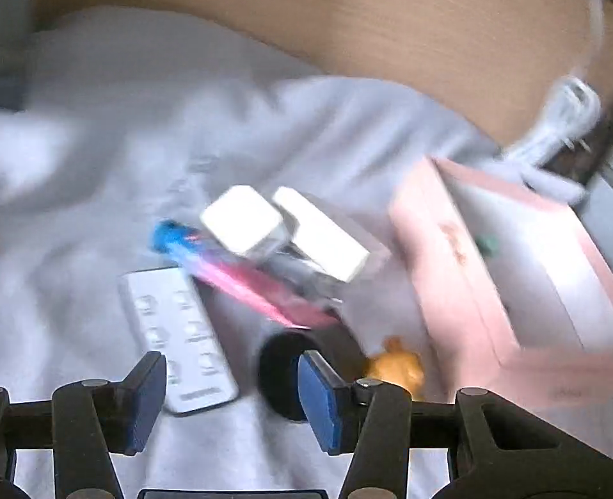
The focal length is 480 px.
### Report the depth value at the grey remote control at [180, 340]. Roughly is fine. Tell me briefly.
The distance from the camera to the grey remote control at [180, 340] is 24 cm.

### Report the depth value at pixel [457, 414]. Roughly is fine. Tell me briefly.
The distance from the camera to pixel [457, 414] is 9 cm.

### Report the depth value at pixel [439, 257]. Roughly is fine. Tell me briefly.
The distance from the camera to pixel [439, 257] is 34 cm.

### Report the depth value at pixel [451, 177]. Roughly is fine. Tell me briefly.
The distance from the camera to pixel [451, 177] is 40 cm.

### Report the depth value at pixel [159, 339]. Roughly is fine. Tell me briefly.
The distance from the camera to pixel [159, 339] is 23 cm.

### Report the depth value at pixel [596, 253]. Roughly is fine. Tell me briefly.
The distance from the camera to pixel [596, 253] is 40 cm.

